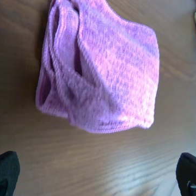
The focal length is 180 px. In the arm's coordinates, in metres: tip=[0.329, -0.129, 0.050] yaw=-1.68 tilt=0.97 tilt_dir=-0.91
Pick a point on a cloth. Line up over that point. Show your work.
Cloth: at (103, 65)
Going straight down, the gripper lands at: (37, 149)
Error right in the picture ≈ 0.028 m
Error up in the picture ≈ 0.065 m
Picture right, in the arm's axes = (cos(yaw), sin(yaw)) = (cos(-1.68), sin(-1.68)) = (-0.109, -0.994)
Picture up, in the arm's axes = (-sin(yaw), cos(yaw)) = (0.994, -0.109)
Move = error right · picture right + error up · picture up = 0.028 · (-0.109, -0.994) + 0.065 · (0.994, -0.109) = (0.062, -0.035) m
New position = tip + move = (0.329, -0.129) + (0.062, -0.035) = (0.391, -0.164) m
Length of the move = √(0.062² + (-0.035)²) = 0.071 m
Lined up before the move (within 0.02 m)? 0.071 ≥ 0.02, so no
